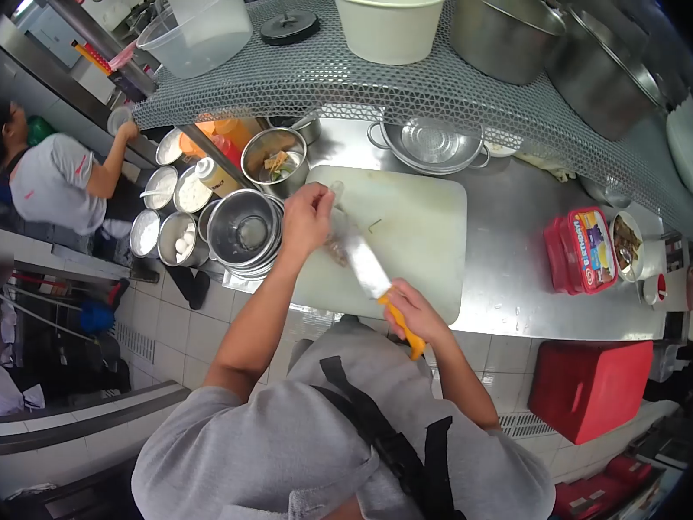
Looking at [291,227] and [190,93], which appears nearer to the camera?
[190,93]

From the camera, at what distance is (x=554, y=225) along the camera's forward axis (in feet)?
1.680

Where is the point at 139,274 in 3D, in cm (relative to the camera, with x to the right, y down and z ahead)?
(-142.4, 10.3, 143.7)

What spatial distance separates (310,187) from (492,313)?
495 mm

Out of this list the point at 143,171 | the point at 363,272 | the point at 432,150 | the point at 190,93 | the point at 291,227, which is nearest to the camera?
the point at 190,93

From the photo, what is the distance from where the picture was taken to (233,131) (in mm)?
581

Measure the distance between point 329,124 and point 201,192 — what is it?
0.426 meters

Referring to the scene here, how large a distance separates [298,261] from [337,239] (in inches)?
6.16

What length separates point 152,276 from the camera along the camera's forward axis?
4.927 ft

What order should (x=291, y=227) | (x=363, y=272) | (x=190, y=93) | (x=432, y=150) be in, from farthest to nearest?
1. (x=432, y=150)
2. (x=363, y=272)
3. (x=291, y=227)
4. (x=190, y=93)

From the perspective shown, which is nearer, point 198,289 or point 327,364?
point 327,364

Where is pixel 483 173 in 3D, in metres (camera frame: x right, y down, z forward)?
(0.376, -0.234, 0.636)

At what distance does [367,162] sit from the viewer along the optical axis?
79.0 cm

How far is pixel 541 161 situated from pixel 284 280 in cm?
77.2

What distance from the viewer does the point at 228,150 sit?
0.564m

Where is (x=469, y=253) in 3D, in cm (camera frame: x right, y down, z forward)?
(30.2, -1.6, 60.6)

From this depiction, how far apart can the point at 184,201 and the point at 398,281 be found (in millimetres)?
634

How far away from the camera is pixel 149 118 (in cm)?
25.7

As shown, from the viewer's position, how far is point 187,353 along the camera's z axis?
1475 mm

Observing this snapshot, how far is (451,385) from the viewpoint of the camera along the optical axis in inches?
15.59

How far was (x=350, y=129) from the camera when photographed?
720 millimetres

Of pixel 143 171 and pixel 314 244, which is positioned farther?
pixel 143 171

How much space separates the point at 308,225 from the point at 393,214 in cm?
27.9
